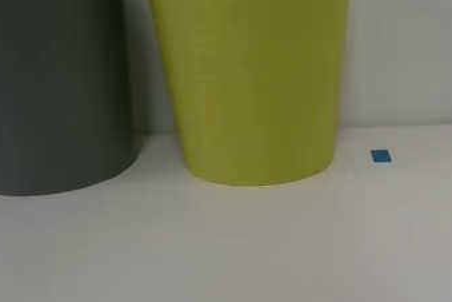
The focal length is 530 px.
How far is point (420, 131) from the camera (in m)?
0.638
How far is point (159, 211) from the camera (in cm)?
45.7
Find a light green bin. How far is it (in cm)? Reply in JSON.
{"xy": [251, 36], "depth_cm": 43.3}
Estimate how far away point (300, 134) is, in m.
0.491
